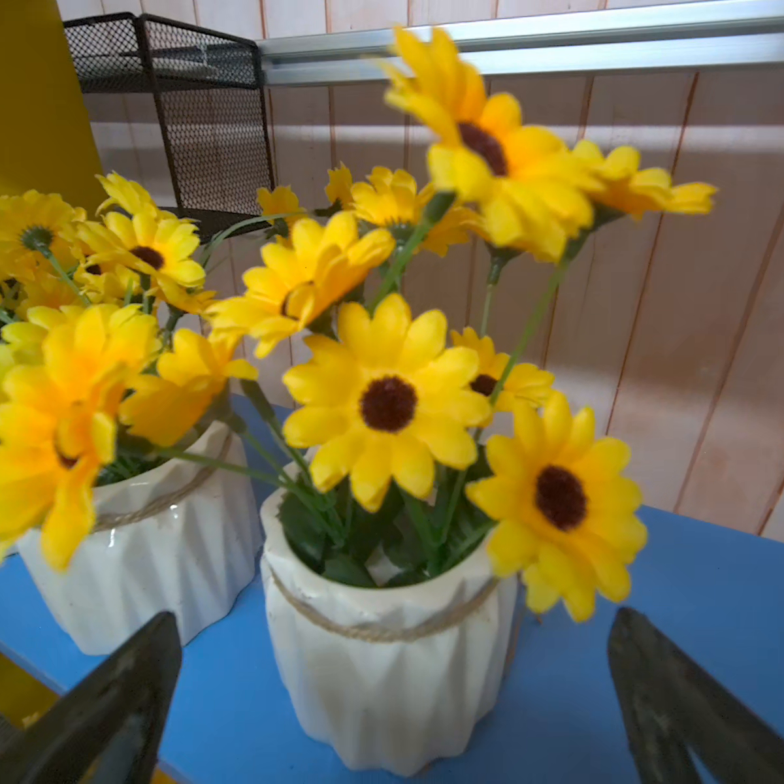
What translation, sideways and vertical only, points the jaws at the bloom at (385,415) in millimetres? Just the number. Count right and up as positive. Answer: [-3, 44]
Give the lateral move that would center the gripper on the white ribbed sunflower pot at (176,562). In millimetres, please. Just the number. Use signs: + is right. Answer: -89
how far till the fingertips are even with the white ribbed sunflower pot at (176,562)
In millimetres, please. Just the number. Answer: 63
